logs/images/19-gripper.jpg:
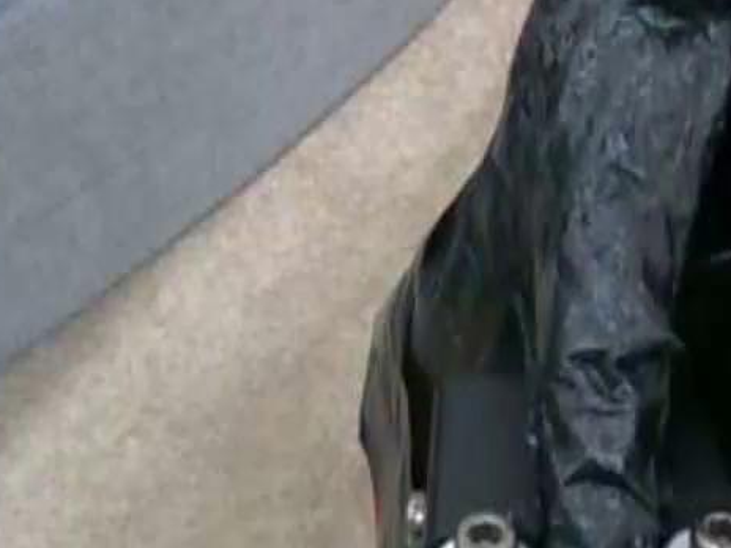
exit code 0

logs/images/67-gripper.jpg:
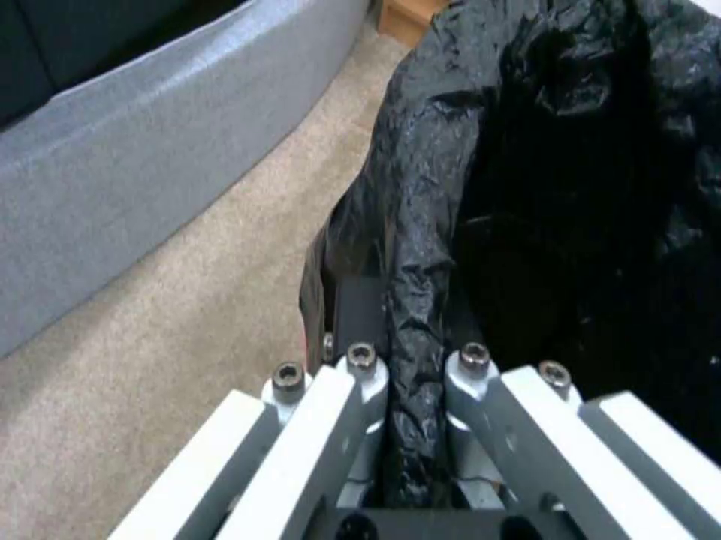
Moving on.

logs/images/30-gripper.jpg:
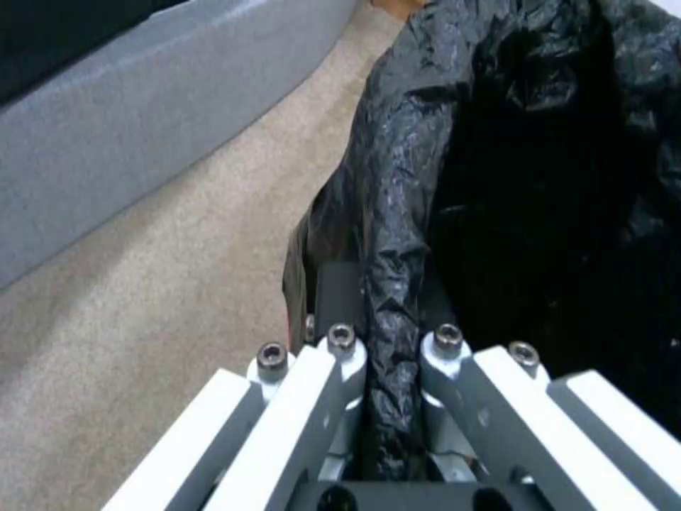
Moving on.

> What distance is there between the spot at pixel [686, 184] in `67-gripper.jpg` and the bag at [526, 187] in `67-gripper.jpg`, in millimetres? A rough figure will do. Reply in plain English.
As the crow flies, the spot at pixel [686, 184] in `67-gripper.jpg` to the bag at [526, 187] in `67-gripper.jpg` is 62 millimetres.
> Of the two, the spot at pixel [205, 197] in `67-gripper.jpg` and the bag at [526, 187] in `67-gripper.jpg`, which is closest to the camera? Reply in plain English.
The spot at pixel [205, 197] in `67-gripper.jpg` and the bag at [526, 187] in `67-gripper.jpg` differ in depth, and the closer of them is the bag at [526, 187] in `67-gripper.jpg`.
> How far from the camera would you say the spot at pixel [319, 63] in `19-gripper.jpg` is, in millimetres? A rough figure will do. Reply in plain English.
The spot at pixel [319, 63] in `19-gripper.jpg` has a depth from the camera of 592 millimetres.
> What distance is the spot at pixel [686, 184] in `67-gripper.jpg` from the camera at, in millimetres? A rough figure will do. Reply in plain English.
The z-distance from the camera to the spot at pixel [686, 184] in `67-gripper.jpg` is 152 millimetres.
